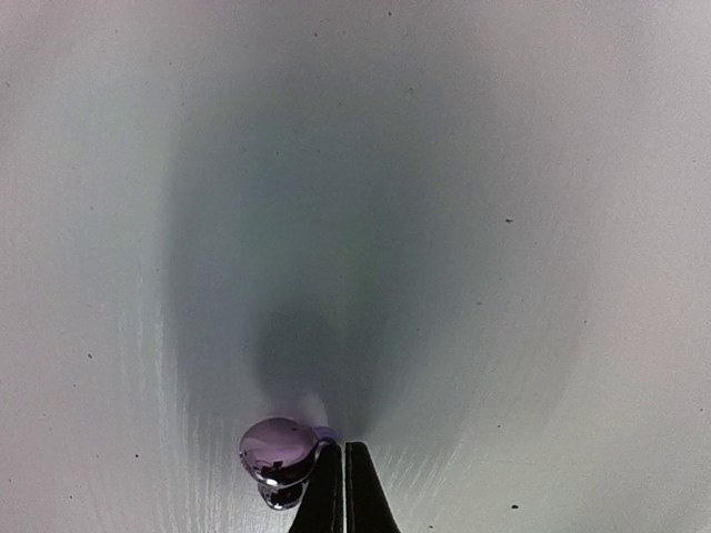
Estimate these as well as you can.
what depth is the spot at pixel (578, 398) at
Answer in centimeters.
10

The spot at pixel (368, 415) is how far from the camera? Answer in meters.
0.10

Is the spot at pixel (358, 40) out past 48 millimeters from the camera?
yep

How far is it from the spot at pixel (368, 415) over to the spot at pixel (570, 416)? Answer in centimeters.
6

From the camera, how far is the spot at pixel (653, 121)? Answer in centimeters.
8

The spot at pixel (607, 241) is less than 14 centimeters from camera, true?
yep

